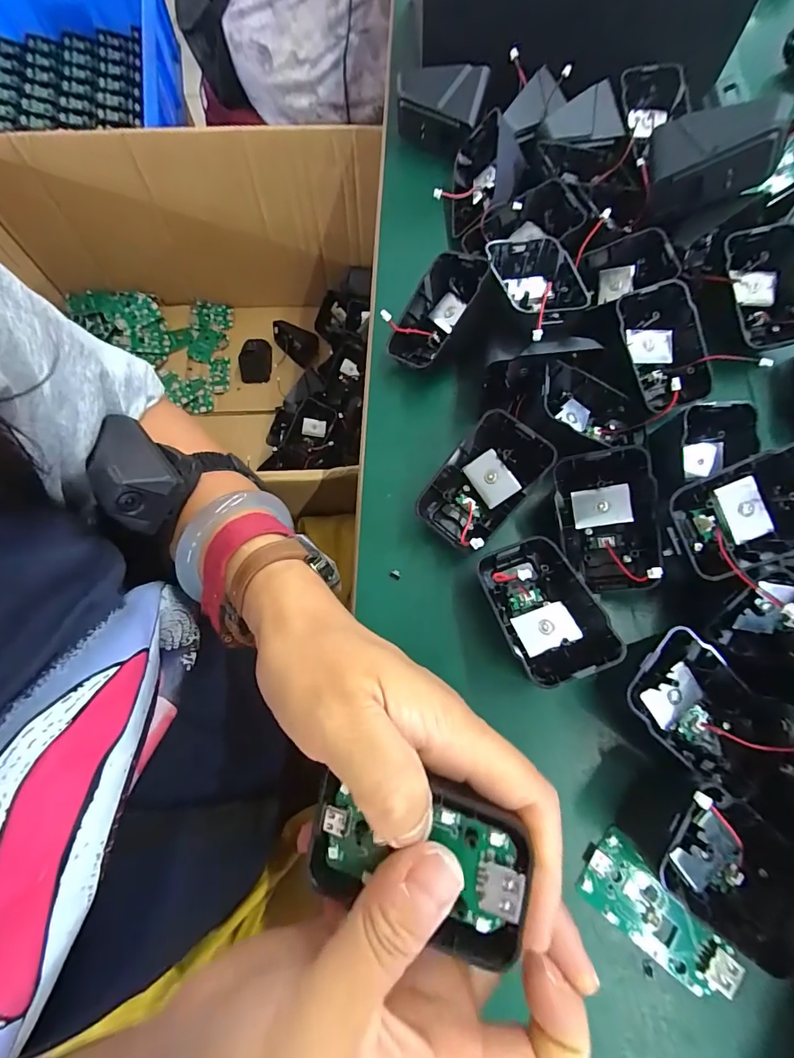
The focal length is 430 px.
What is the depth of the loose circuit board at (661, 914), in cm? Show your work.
Opposite edges: (587, 848), (732, 1000)
Actual size ≈ 8.8 cm
Size in the image = √((732 - 587)² + (1000 - 848)²) = 210 px
Distance from the camera = focal length · actual size / size in the image = 430 · 8.8 / 210 = 18.0 cm
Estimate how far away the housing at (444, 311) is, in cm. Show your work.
Opposite edges: (483, 257), (404, 366)
Actual size ≈ 8.2 cm
Size in the image = √((483 - 404)² + (366 - 257)²) = 135 px
Distance from the camera = focal length · actual size / size in the image = 430 · 8.2 / 135 = 26.1 cm
